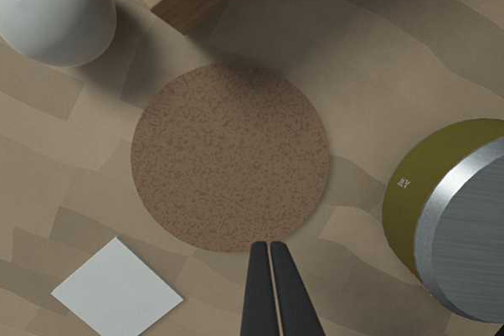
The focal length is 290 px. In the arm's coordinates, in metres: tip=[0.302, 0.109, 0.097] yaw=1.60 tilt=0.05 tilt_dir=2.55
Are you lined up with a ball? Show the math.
Ball: pixel (50, 6)
Spot straight below the gripper: (256, 189)
Error right in the image ≈ -0.068 m
Error up in the image ≈ 0.074 m
Image right, in the arm's axes = (cos(yaw), sin(yaw)) = (cos(1.60), sin(1.60)) = (-0.029, 1.000)
Image up, in the arm's axes = (-sin(yaw), cos(yaw)) = (-1.000, -0.029)
Move = error right × image right + error up × image up = -0.068 × (-0.029, 1.000) + 0.074 × (-1.000, -0.029) = (-0.072, -0.070) m
Goal = tip + move = (0.302, 0.109) + (-0.072, -0.070) = (0.230, 0.039) m
Distance to move = √((-0.072)² + (-0.070)²) = 0.100 m
Lined up (within 0.02 m)? 0.100 ≥ 0.02, so no
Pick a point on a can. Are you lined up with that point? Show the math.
Can: pixel (452, 216)
Spot straight below the gripper: (256, 189)
Error right in the image ≈ 0.071 m
Error up in the image ≈ 0.003 m
Image right, in the arm's axes = (cos(yaw), sin(yaw)) = (cos(1.60), sin(1.60)) = (-0.029, 1.000)
Image up, in the arm's axes = (-sin(yaw), cos(yaw)) = (-1.000, -0.029)
Move = error right × image right + error up × image up = 0.071 × (-0.029, 1.000) + 0.003 × (-1.000, -0.029) = (-0.005, 0.071) m
Goal = tip + move = (0.302, 0.109) + (-0.005, 0.071) = (0.297, 0.180) m
Distance to move = √((-0.005)² + 0.071²) = 0.071 m
Lined up (within 0.02 m)? 0.071 ≥ 0.02, so no
